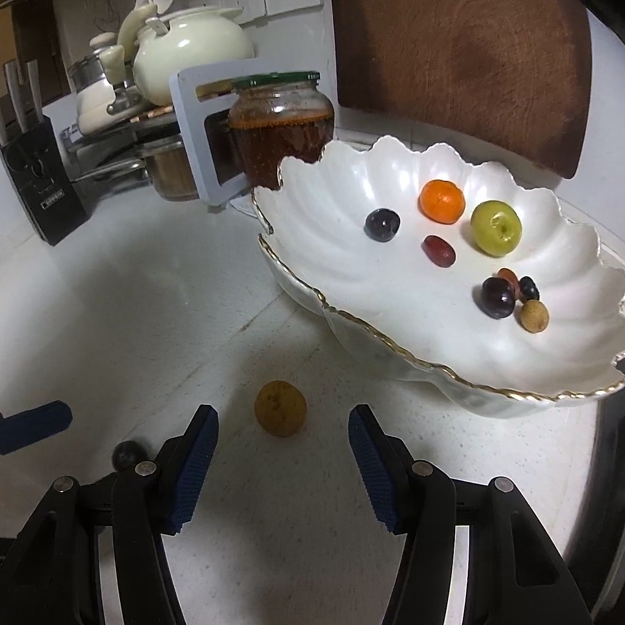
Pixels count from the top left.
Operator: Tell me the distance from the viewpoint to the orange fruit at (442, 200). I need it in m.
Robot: 0.225 m from the camera.
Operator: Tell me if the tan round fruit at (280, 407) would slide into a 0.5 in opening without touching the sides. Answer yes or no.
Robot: No
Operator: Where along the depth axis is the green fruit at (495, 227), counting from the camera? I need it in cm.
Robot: I'd estimate 18.2 cm.
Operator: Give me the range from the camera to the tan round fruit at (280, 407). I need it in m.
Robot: Its depth is about 0.134 m.
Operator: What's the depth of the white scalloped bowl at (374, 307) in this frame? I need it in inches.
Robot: Around 7.2 in.
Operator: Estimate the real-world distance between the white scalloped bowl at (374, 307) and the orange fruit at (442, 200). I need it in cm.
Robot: Best guess: 14.2 cm.
